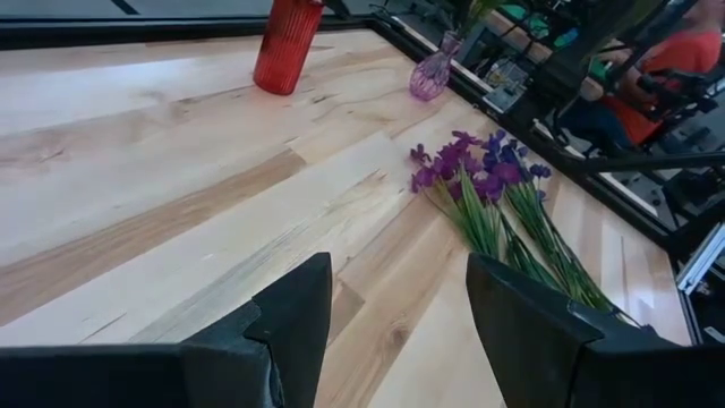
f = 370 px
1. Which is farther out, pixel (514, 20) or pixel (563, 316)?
pixel (514, 20)
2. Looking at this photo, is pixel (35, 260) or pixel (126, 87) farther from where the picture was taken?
pixel (126, 87)
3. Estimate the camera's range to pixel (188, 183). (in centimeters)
29.5
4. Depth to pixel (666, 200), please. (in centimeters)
385.5
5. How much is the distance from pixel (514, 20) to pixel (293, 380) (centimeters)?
220.4
